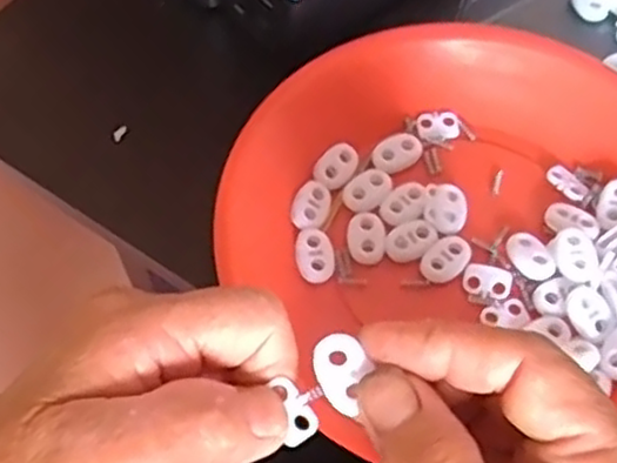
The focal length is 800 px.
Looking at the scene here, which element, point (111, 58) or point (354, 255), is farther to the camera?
point (111, 58)

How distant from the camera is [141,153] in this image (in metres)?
0.45

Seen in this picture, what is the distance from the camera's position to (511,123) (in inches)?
14.01

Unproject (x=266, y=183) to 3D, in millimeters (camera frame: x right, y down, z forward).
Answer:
(-17, -19, 328)

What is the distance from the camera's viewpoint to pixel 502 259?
324mm

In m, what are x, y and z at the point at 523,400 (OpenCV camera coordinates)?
(0.053, 0.041, 0.196)

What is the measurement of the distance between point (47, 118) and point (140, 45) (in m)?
0.06

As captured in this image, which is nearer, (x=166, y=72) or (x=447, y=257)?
(x=447, y=257)

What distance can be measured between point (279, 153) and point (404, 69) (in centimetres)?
6.9

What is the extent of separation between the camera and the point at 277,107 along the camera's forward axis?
0.34 m

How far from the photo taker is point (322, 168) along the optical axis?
340 millimetres

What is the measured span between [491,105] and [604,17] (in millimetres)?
79

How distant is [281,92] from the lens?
1.106 ft

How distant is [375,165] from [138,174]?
163 mm

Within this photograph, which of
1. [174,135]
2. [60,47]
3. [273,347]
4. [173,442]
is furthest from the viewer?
[174,135]

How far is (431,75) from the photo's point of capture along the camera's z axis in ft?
1.16

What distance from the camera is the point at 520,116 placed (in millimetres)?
356

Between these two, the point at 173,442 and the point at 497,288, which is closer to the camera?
the point at 173,442

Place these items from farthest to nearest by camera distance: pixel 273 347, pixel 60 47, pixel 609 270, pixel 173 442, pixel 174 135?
pixel 174 135 > pixel 60 47 > pixel 609 270 > pixel 273 347 > pixel 173 442

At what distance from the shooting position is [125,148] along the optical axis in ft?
1.45

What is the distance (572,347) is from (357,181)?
0.356 feet

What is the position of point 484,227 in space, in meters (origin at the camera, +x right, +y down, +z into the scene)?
(0.073, -0.002, 0.332)

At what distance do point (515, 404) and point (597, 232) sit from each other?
15.0 cm
